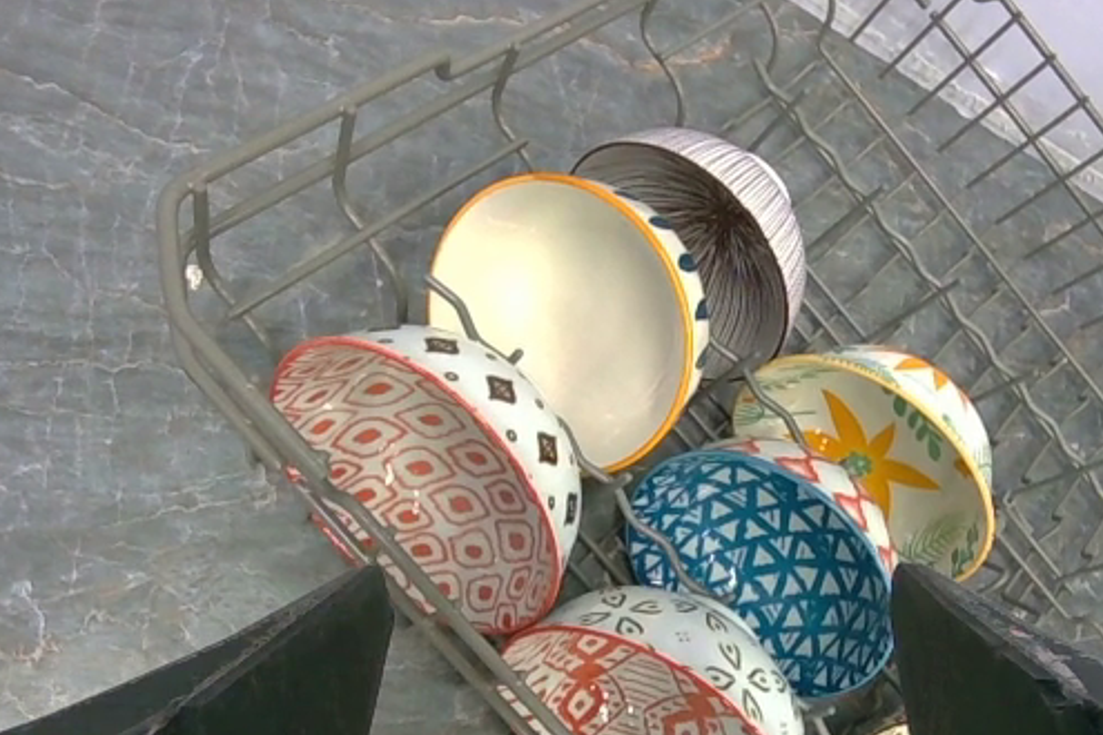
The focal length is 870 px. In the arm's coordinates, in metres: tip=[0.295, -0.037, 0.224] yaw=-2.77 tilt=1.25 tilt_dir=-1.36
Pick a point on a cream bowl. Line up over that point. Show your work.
Cream bowl: at (569, 272)
Where the gripper would land: (400, 691)
Gap right in the image: about 0.034 m
Gap up in the image: about 0.146 m
Image right, in the arm's axes = (cos(yaw), sin(yaw)) = (cos(-2.77), sin(-2.77)) = (-0.932, -0.363)
Image up, in the arm's axes = (-sin(yaw), cos(yaw)) = (0.363, -0.932)
Move = gap right * image right + gap up * image up = 0.034 * (-0.932, -0.363) + 0.146 * (0.363, -0.932) = (0.021, -0.148) m
Goal = tip + move = (0.295, -0.037) + (0.021, -0.148) = (0.316, -0.185) m
Length of the move = sqrt(0.021^2 + (-0.148)^2) = 0.149 m
Lined up before moving (within 0.02 m)? 0.149 >= 0.02, so no
